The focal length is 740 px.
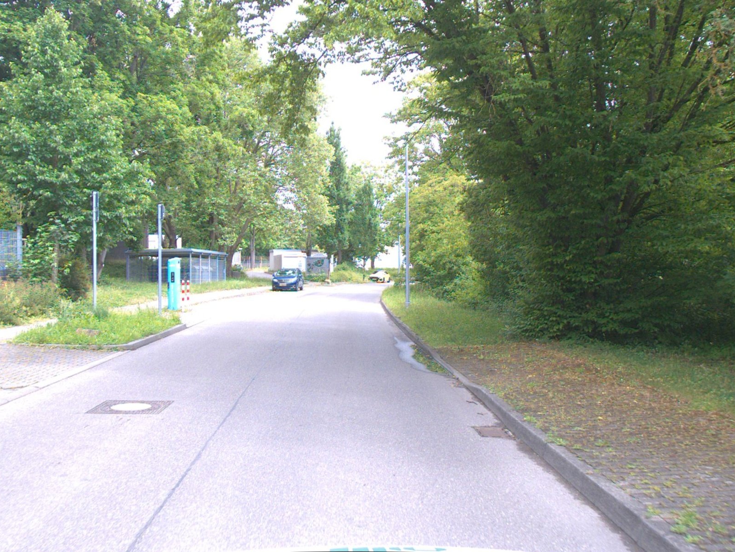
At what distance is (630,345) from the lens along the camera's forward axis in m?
13.8

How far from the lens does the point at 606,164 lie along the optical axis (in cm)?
1211

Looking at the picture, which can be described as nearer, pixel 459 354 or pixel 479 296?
pixel 459 354

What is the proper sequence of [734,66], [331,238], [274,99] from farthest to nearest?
1. [331,238]
2. [274,99]
3. [734,66]

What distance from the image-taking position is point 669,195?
41.9 ft

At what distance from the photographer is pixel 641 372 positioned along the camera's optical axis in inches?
389

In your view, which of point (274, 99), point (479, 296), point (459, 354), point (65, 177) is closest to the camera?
point (459, 354)

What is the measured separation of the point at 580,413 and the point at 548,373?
3068 millimetres

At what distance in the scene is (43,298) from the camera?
19655 millimetres

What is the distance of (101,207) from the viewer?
888 inches

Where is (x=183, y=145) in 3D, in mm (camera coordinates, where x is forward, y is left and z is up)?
(36291, 9068, 6108)

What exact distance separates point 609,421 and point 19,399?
6.52 meters

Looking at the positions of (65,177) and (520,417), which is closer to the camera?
(520,417)

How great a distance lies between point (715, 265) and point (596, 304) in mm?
2238

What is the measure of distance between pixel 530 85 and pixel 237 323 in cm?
1279

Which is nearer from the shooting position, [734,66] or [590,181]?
[734,66]

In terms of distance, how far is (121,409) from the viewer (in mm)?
7986

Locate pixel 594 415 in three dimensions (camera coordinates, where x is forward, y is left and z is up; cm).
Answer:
(751, -228, -133)

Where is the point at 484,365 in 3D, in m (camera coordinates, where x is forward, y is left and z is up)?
(11.97, -1.89, -1.37)

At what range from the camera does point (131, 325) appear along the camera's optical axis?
15677mm

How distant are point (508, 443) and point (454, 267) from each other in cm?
2439

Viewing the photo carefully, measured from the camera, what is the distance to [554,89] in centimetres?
1180

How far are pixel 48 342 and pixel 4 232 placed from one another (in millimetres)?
11416
